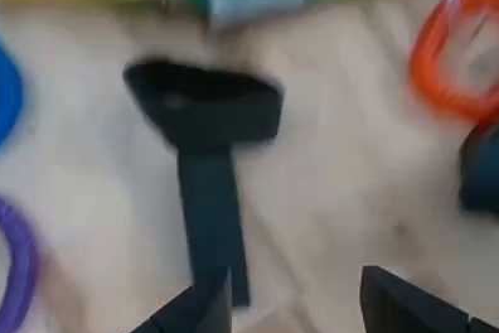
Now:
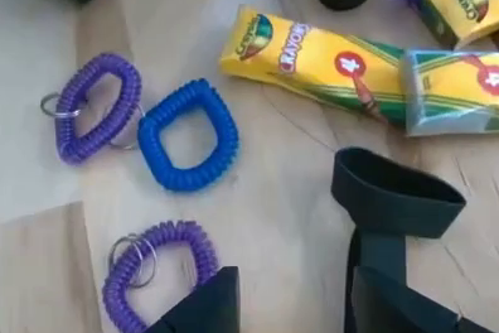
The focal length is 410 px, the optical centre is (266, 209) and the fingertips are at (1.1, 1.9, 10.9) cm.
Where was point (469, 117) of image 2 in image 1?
out of view
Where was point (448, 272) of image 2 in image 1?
[296, 174]
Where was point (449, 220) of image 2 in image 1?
[276, 119]
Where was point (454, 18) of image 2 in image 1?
out of view
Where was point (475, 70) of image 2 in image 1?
out of view
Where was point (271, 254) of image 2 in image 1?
[96, 204]
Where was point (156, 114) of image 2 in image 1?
out of view
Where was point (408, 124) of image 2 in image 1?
[209, 13]
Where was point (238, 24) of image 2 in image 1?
out of view
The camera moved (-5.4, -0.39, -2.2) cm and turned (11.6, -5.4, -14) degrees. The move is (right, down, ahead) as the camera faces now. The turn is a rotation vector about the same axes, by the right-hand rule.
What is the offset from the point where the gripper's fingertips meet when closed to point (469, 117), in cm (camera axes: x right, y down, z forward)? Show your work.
Same point in image 1: out of view, so can't triangulate
Estimated depth ≈ 17.4 cm
Right of the camera = (x - centre x) * depth / focal length = (469 - 266) * 17.4 / 410 = 8.6 cm
Down from the camera = (y - centre y) * depth / focal length = (117 - 209) * 17.4 / 410 = -3.9 cm
Offset = (right, down, depth) - fingertips = (8.6, -3.9, 17.4) - (1.1, 1.9, 10.9) = (7.5, -5.8, 6.5) cm
Would closing now pinch that exact spot? no
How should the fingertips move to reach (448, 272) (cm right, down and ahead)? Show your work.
Same point in image 1: (296, 174)
Lens distortion: small
Without the rotation = (296, 174) rotated by (-11.6, 5.4, 14) degrees = (333, 270)
Shift in x = 333 - 448 = -115 px
Pixels from centre = 333 - 266 = 67 px
Depth = (focal length * move right - pixels from centre * move ahead) / shift = (410 * (-5.4) - 67 * (-2.2)) / (-115) = (-2214 - (-147.4)) / (-115) = -2066.6 / (-115) = 18.0 cm
Right of the camera = (x - centre x) * depth / focal length = (448 - 266) * 18.0 / 410 = 8.0 cm
Down from the camera = (y - centre y) * depth / focal length = (272 - 209) * 18.0 / 410 = 2.8 cm
Offset = (right, down, depth) - fingertips = (8.0, 2.8, 18.0) - (1.1, 1.9, 10.9) = (6.9, 0.9, 7.1) cm
Would closing now pinch that exact spot? no
